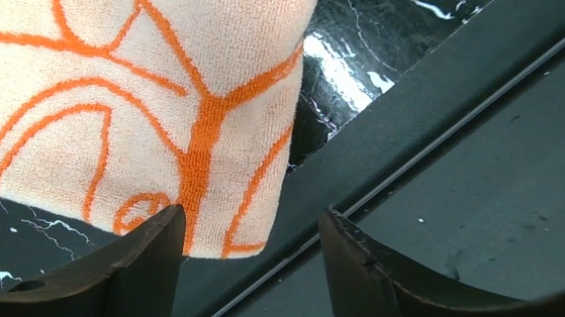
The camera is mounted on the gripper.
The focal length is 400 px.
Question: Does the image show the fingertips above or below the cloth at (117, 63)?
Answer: In the image, the fingertips are below the cloth at (117, 63).

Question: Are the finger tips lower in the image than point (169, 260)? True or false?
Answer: False.

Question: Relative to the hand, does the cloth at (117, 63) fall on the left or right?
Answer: Left, judging by the image.

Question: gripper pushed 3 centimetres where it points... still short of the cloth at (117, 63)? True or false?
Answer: true

